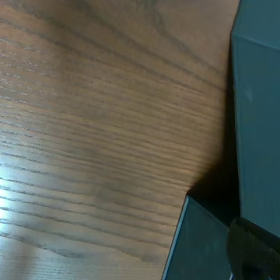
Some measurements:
[request] Let me know the depth of point (51, 248).
[reply] About 9.4 inches
[request] Estimate how far from the lens point (202, 208) is.
[reply] About 9.9 inches
[request] Please determine whether point (175, 145) is closer to the camera than point (24, 189). Reply YES or NO.
[reply] NO
[request] What distance separates point (188, 240) from the camera?
[reply] About 10.3 inches
[request] If I drew a straight line from the table located at (15, 117) to point (24, 189), how long would it be?
[reply] About 2.6 inches
[request] Compare the depth of point (40, 43) and point (204, 233). Which is farther?
[reply] Point (204, 233)
